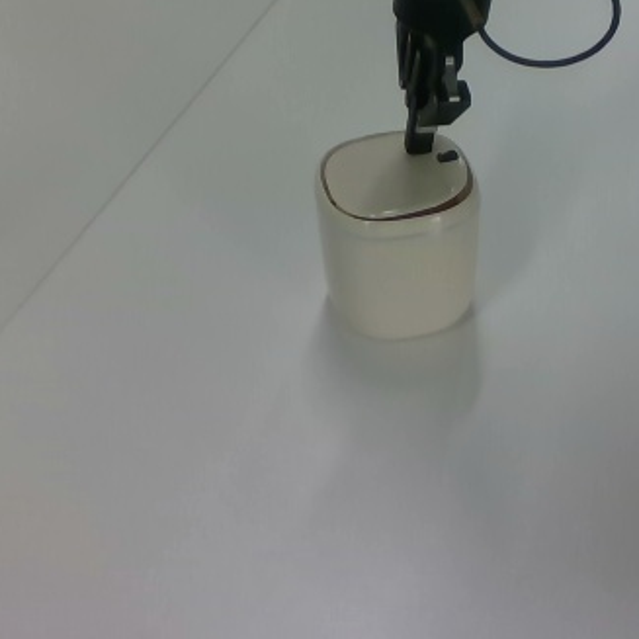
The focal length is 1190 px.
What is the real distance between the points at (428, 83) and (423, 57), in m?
0.022
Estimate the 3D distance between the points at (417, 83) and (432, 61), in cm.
3.2
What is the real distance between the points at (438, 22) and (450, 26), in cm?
0.9
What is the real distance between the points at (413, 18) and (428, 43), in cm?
3.4
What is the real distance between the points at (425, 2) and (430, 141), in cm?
14.3
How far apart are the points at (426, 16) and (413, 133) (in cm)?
12.8
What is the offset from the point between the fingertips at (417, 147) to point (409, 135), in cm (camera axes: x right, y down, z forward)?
-0.8, -0.9, -1.6
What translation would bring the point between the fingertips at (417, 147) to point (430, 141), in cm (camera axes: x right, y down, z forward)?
1.0, -0.4, -1.9
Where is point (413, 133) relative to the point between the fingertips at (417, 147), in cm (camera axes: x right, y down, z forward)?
-0.5, -1.1, -1.9
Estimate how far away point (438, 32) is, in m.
0.883
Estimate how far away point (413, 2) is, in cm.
87.9
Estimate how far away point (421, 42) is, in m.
0.931
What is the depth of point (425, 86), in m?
0.943
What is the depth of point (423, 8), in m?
0.877
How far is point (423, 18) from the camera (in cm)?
88.1
